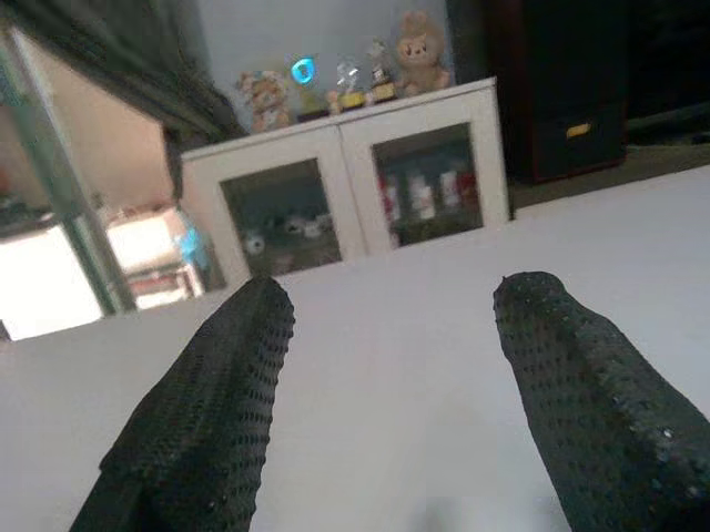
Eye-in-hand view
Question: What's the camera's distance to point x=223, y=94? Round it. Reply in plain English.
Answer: From the lens, point x=223, y=94 is about 123 cm away.

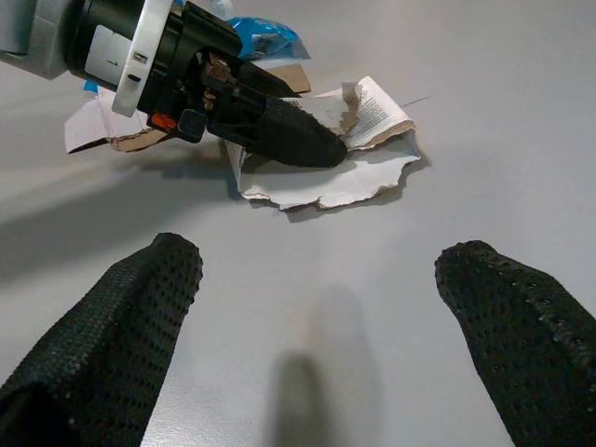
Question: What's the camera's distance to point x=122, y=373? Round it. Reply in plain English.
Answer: From the lens, point x=122, y=373 is about 6 cm away.

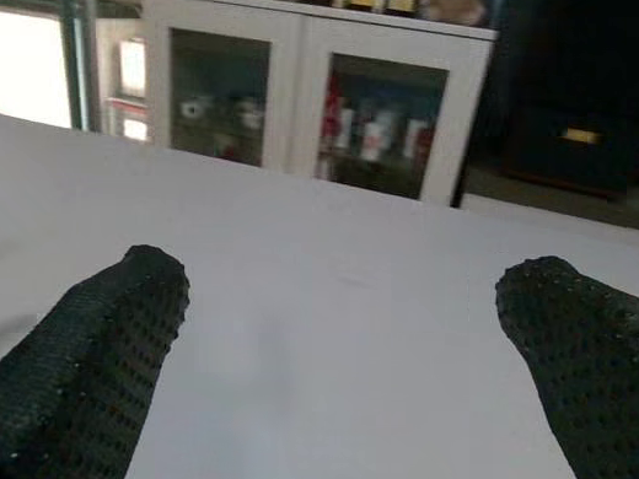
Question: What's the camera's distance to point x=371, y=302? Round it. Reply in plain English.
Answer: From the lens, point x=371, y=302 is about 36 cm away.

